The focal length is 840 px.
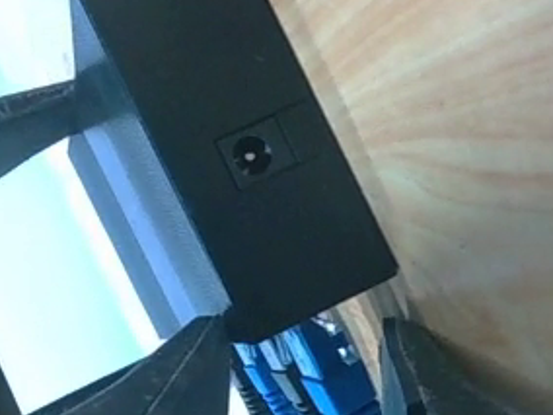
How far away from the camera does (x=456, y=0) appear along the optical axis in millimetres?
91

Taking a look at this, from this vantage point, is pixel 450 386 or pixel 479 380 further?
pixel 479 380

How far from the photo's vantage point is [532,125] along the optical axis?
0.288ft

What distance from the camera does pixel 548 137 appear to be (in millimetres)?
86

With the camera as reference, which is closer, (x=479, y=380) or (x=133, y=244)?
(x=479, y=380)

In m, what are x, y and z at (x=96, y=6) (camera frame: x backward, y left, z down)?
(-0.136, 0.028, -0.032)

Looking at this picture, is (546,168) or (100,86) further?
(100,86)

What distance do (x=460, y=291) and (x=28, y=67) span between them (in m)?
0.475

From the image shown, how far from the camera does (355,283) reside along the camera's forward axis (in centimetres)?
13.5

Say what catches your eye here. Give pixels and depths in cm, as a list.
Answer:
- round power socket (258, 154): 13.5 cm

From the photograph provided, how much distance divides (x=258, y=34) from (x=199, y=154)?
0.022m

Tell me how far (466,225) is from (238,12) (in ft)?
0.174

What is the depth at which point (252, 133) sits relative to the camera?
135mm

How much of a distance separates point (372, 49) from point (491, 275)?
34 millimetres

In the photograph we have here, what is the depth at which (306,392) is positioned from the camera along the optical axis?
0.167 meters

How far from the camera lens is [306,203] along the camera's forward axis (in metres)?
0.135

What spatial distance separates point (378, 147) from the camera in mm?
125

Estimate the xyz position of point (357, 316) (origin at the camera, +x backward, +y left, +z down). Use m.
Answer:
(-0.161, -0.016, 0.021)
